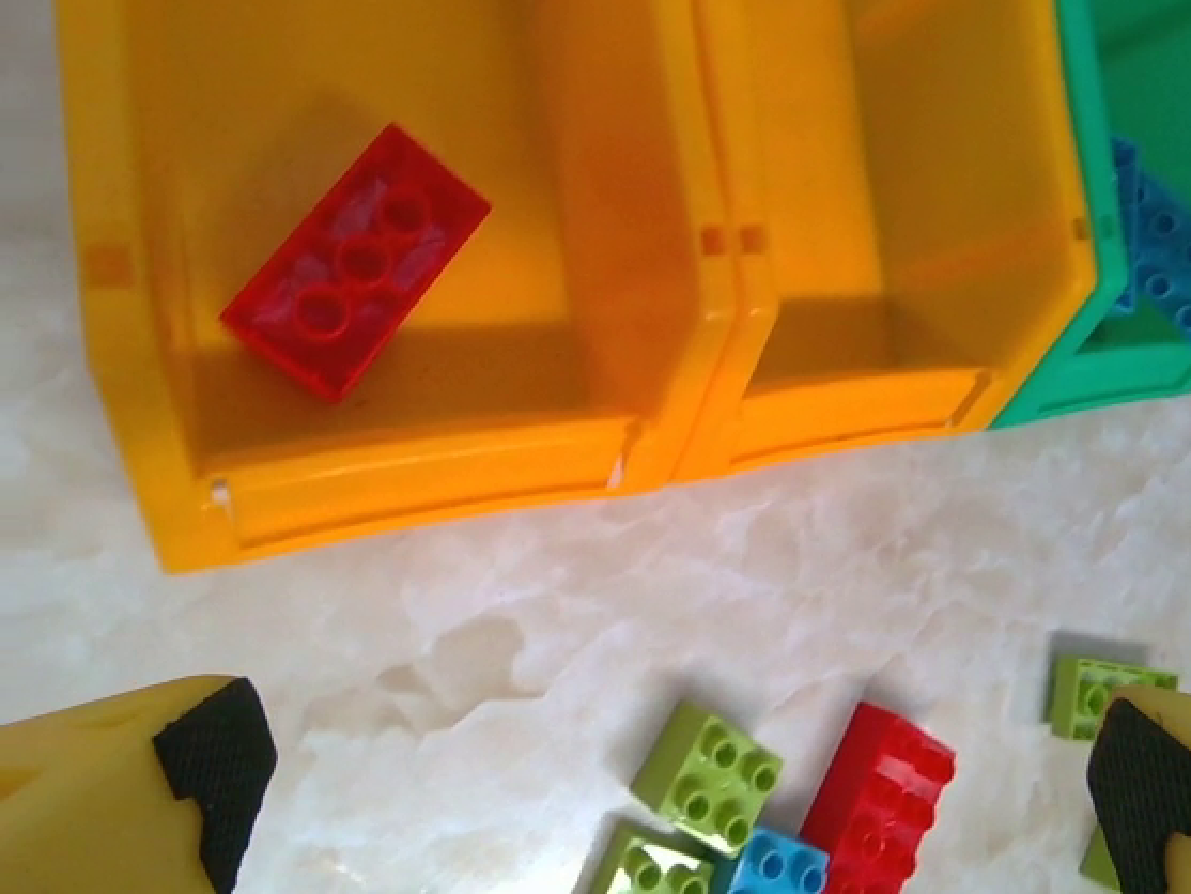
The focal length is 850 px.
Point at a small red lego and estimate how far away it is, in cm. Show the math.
Location: (338, 287)
Opposite edges: (275, 364), (441, 167)
Size in the image = √((441 - 275)² + (364 - 167)²) = 258 px
Real size ≈ 6.3 cm
Depth = focal length × real size / size in the image = 850 × 6.3 / 258 = 20.8 cm
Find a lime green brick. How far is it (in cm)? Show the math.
Location: (706, 775)
Opposite edges: (655, 748), (760, 809)
Size in the image = √((760 - 655)² + (809 - 748)²) = 121 px
Real size ≈ 3.6 cm
Depth = focal length × real size / size in the image = 850 × 3.6 / 121 = 25.3 cm
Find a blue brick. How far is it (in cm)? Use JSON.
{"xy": [772, 882], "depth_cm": 24.8}
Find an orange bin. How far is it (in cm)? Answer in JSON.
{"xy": [882, 35], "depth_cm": 28.8}
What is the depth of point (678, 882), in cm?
24.3
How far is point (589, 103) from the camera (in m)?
0.220
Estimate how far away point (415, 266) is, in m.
0.211
